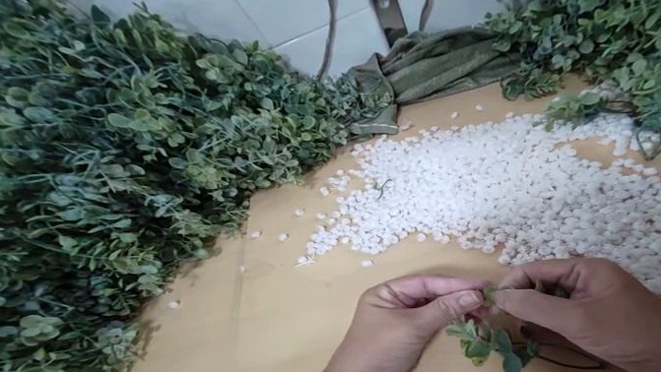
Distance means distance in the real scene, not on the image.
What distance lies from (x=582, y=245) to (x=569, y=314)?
0.357ft

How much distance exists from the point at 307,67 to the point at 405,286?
43.9 centimetres

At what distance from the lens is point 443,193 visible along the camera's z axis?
29.4 cm

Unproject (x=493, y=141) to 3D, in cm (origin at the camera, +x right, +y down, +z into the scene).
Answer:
(16.8, -6.4, 31.9)

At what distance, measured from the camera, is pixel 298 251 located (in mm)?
335

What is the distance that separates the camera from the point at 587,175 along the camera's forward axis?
0.237 m

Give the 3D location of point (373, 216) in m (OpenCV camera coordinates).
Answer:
(0.043, 0.040, 0.317)

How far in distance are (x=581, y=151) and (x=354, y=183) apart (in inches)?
9.31

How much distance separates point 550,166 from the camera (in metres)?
0.265

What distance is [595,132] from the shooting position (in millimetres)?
274

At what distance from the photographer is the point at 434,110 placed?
0.436 meters

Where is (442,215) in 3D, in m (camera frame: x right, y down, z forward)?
(0.101, 0.033, 0.272)

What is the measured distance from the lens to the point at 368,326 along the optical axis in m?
0.162

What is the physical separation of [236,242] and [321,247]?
14.7cm

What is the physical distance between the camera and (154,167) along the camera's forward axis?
408 mm

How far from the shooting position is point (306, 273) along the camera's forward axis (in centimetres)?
30.4

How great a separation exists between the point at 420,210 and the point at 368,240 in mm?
64
